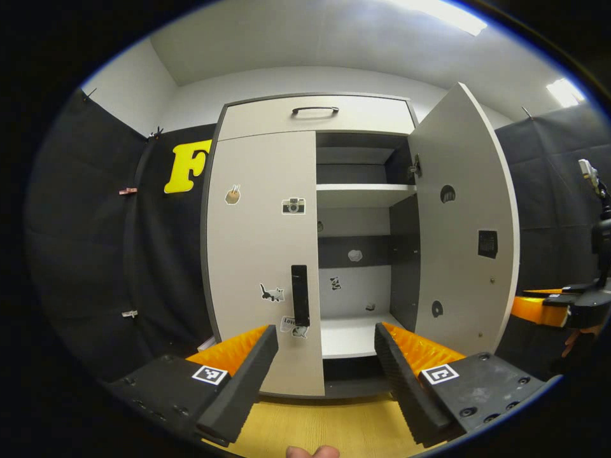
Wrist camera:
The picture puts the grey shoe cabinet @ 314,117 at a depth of forty-five centimetres.
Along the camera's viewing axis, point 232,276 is forty-three centimetres out.
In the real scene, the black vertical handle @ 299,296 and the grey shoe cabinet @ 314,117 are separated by forty-eight centimetres, point to point.
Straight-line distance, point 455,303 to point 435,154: thirty-one centimetres.
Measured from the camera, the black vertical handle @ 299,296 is thirty-eight centimetres away.
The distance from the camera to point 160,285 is eighty-two centimetres.
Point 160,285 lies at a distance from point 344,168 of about one hundred eight centimetres.
